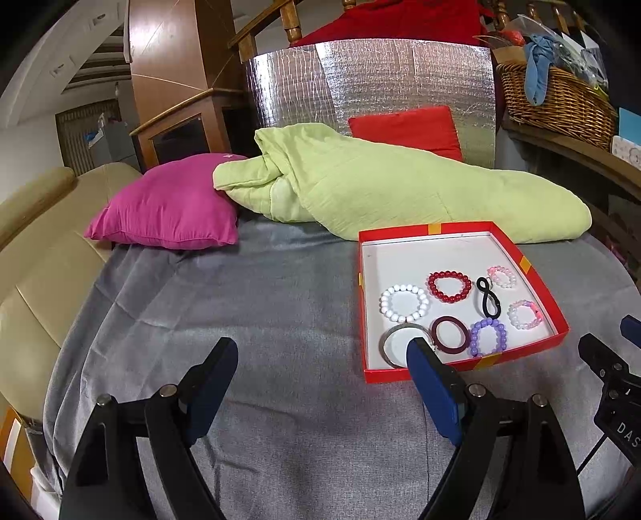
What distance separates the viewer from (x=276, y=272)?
1.414 feet

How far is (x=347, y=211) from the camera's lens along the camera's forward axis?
0.418m

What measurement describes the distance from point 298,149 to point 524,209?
470 millimetres

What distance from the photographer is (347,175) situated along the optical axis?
400 millimetres

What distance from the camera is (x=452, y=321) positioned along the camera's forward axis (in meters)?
0.264

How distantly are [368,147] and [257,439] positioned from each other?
49.2cm

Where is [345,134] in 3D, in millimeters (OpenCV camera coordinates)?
(103, -559, 865)

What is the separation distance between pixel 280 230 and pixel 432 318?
351mm

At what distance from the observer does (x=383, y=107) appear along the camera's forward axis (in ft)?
2.527

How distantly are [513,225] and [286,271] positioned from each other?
0.442 m

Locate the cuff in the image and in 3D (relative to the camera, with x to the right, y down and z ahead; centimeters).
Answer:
(395, 344), at (8.6, 8.1, 26.6)

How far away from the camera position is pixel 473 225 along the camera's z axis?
1.252ft

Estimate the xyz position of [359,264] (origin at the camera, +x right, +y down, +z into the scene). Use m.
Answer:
(0.057, -0.015, 0.351)

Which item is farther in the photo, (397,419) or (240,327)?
(240,327)

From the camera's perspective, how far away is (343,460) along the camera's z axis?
0.172 meters

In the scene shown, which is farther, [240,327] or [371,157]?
[371,157]

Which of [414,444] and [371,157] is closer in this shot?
[414,444]

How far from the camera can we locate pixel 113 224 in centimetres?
40.4
